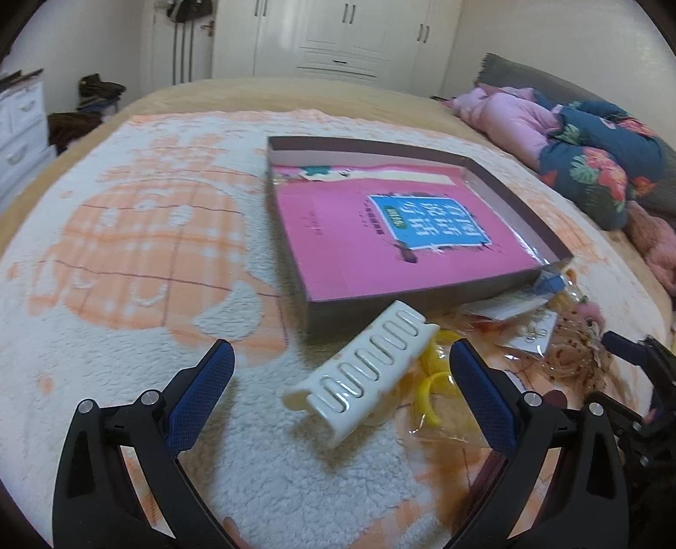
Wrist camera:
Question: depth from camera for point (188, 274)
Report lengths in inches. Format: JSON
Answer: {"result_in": 6.3}

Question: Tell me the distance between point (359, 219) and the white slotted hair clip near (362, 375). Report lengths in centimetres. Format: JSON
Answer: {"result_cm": 16.6}

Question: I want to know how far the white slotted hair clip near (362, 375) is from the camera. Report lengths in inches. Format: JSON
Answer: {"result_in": 3.8}

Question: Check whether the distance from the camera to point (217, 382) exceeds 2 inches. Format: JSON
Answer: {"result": true}

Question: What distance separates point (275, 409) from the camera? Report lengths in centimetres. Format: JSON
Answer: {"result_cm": 11.2}

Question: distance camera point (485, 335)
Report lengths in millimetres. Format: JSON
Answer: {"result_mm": 163}

